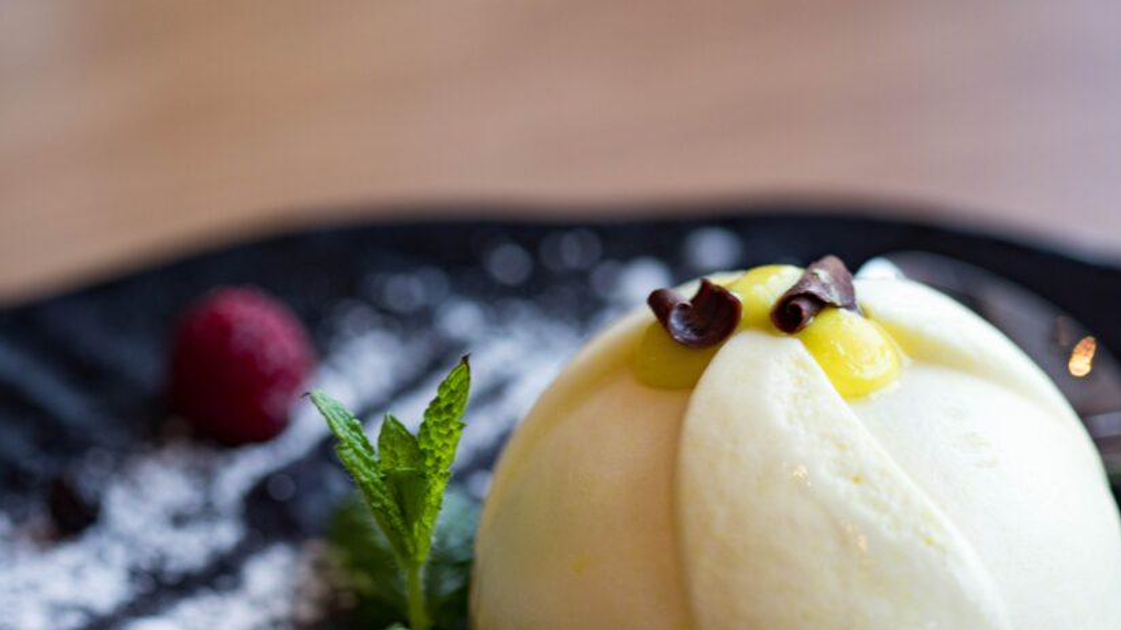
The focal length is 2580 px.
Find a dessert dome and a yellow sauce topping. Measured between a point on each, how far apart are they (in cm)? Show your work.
Dessert dome: pixel (808, 549), depth ≈ 27.4 cm
Yellow sauce topping: pixel (821, 338), depth ≈ 28.7 cm
Gap in the image plane ≈ 2.3 cm
Depth gap = 28.7 − 27.4 = 1.3 cm
Total distance = √(gap in the image plane² + depth gap²) = √(2.3² + 1.3²) = 2.6 cm
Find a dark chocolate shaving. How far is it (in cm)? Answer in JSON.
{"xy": [698, 314], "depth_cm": 29.0}
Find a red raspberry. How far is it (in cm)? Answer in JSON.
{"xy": [238, 364], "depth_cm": 38.0}
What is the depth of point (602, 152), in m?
0.514
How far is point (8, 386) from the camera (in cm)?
38.0
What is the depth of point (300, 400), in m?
0.393
